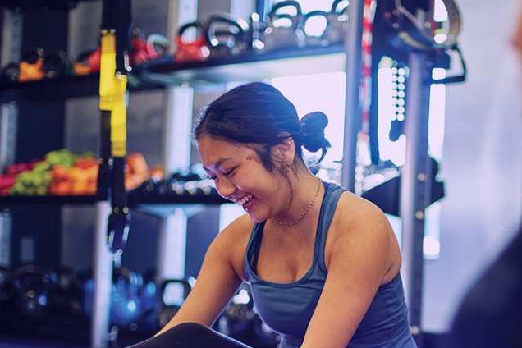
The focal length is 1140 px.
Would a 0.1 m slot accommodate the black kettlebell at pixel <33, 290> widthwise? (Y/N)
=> N.
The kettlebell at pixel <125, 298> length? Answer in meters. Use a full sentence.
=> The object referred to as the kettlebell at pixel <125, 298> is roughly 0.23 m long.
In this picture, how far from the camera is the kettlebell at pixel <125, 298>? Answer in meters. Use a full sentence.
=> As far as I can tell, the kettlebell at pixel <125, 298> is 4.34 m from the camera.
